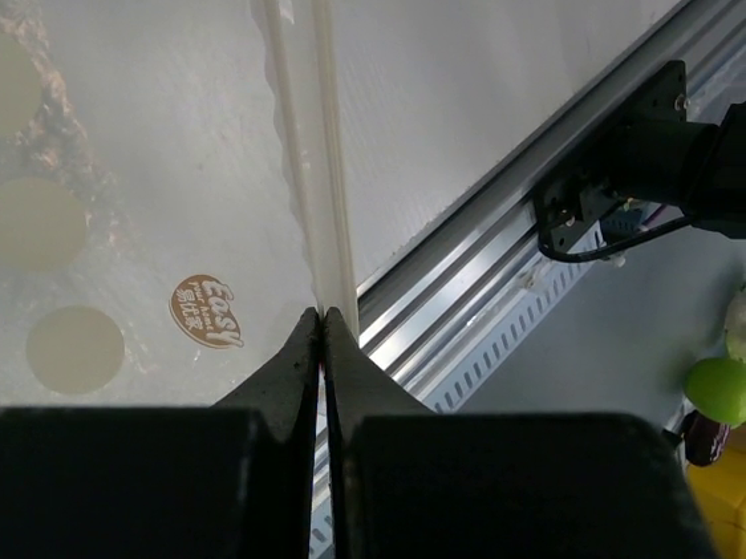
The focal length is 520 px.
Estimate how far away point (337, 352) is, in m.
0.107
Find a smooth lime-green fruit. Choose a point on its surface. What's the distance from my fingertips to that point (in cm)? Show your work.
Where the fingertips would meet: at (315, 307), depth ≈ 14.9 cm
Smooth lime-green fruit: at (714, 388), depth ≈ 62.4 cm
Ahead = object depth - fingertip depth = 62.4 - 14.9 = 47.5 cm
Right of the fingertips ≈ 48.5 cm
Down from the fingertips ≈ 15.9 cm
Straight-line distance = √(ahead² + right² + down²) = √(47.5² + 48.5² + 15.9²) = 69.7 cm
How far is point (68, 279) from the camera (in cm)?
21.1
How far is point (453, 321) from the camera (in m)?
0.368
